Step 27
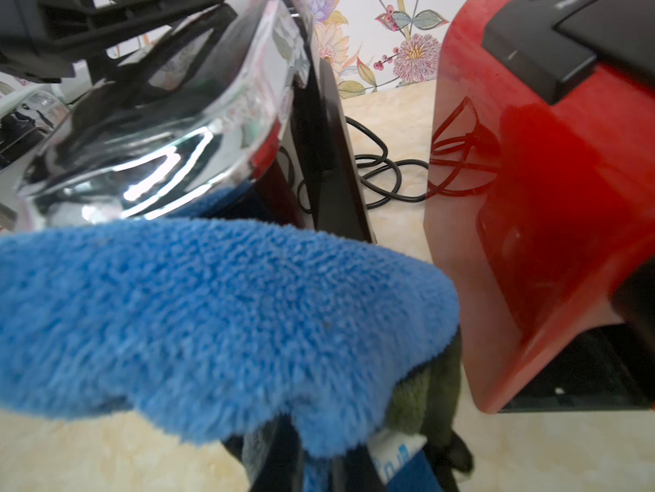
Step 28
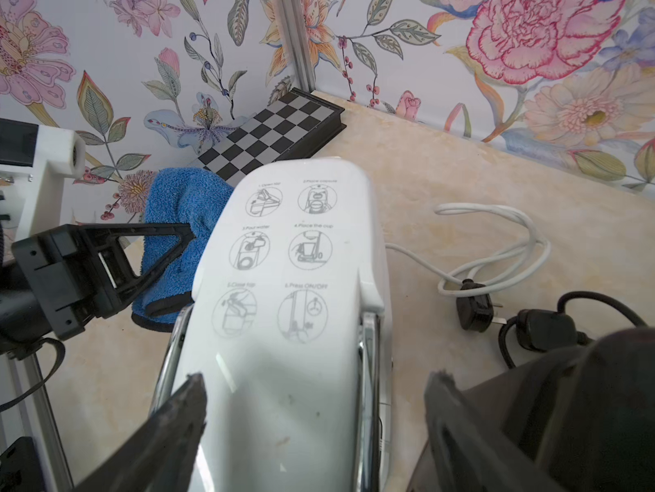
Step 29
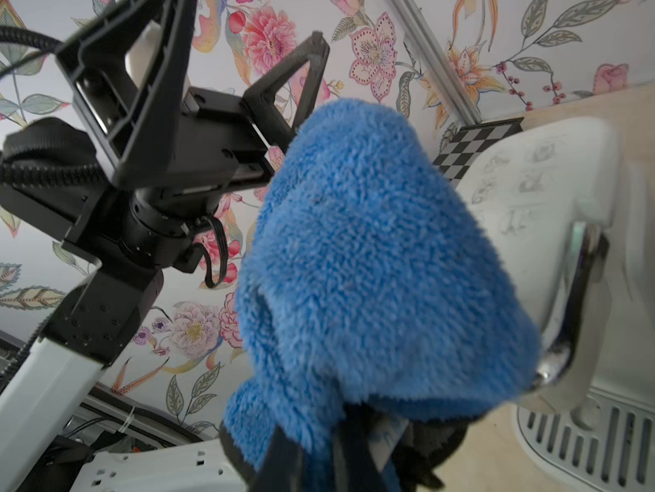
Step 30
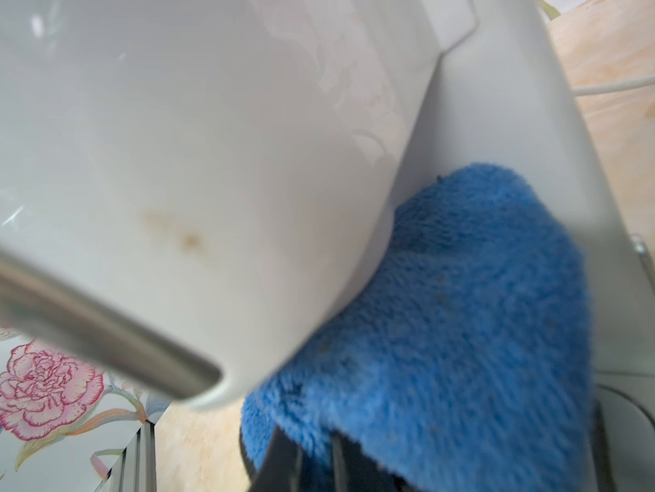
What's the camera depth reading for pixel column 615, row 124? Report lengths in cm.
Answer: Approx. 20.9 cm
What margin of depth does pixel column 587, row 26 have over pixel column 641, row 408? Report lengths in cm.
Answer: Approx. 19.1 cm
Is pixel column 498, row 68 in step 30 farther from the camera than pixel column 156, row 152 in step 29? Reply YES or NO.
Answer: NO
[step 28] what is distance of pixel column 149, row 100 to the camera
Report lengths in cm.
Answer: Approx. 45.7 cm
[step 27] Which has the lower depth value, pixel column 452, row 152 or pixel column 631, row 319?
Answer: Pixel column 631, row 319
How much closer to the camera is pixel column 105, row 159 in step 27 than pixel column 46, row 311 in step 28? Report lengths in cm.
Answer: 9.2 cm
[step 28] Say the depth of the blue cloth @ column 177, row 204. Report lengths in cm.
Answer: Approx. 22.7 cm
